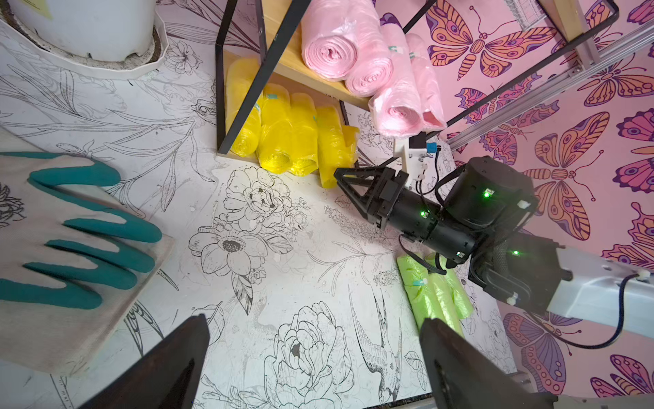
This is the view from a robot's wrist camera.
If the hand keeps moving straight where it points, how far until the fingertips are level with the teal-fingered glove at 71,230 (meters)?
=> 0.102 meters.
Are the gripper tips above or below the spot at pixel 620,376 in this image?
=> Above.
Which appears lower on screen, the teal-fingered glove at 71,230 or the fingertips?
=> The fingertips.
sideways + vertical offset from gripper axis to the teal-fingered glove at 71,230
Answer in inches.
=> Left: 8.3 inches / down: 0.9 inches.
